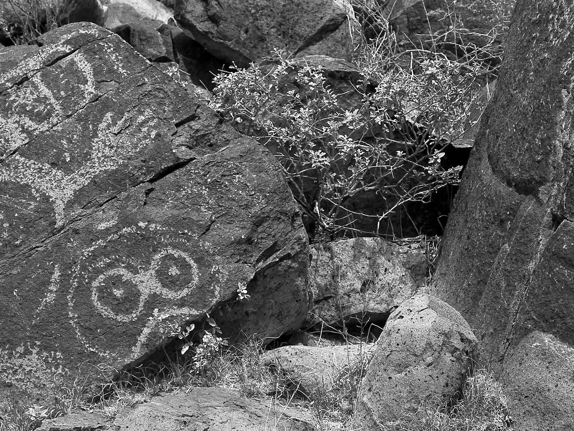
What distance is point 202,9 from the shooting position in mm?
5669

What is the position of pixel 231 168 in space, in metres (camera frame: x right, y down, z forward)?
(-0.23, -0.20, 3.91)

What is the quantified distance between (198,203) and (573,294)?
152 centimetres

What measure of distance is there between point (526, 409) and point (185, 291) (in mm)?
1390

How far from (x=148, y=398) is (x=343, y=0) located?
3.36 meters

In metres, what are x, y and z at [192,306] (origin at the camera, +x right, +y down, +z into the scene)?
(-0.38, 0.36, 3.74)

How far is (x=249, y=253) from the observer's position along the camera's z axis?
384 cm

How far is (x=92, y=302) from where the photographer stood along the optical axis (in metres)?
3.65

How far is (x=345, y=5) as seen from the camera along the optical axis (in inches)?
235

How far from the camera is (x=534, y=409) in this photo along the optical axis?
3479 mm

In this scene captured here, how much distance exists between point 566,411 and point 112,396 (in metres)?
1.71

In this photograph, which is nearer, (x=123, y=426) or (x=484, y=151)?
(x=123, y=426)

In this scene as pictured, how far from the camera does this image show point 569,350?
3449 millimetres

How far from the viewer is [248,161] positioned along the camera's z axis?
156 inches

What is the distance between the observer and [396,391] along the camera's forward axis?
3.48m

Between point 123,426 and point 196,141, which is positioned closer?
point 123,426

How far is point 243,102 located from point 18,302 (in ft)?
5.83

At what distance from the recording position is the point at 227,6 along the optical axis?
562 centimetres

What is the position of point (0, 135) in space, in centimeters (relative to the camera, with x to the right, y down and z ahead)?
(-116, -32, 373)

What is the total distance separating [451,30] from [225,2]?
55.9 inches
